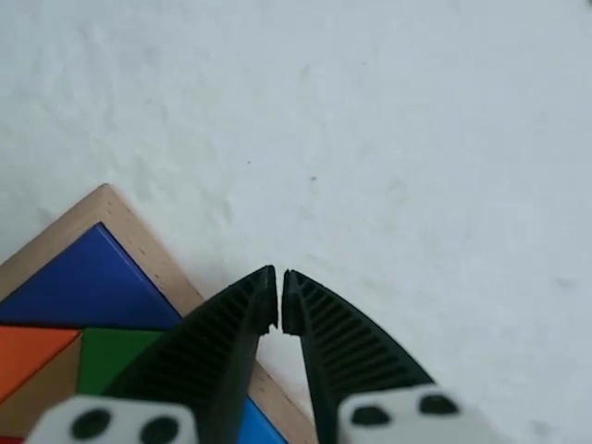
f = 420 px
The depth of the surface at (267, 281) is 122 millimetres.
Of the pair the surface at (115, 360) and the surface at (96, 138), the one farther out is the surface at (96, 138).
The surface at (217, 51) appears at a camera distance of 172 millimetres.
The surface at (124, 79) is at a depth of 171 millimetres.
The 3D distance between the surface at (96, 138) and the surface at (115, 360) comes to 86 millimetres.
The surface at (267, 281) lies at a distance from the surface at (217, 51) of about 102 millimetres.
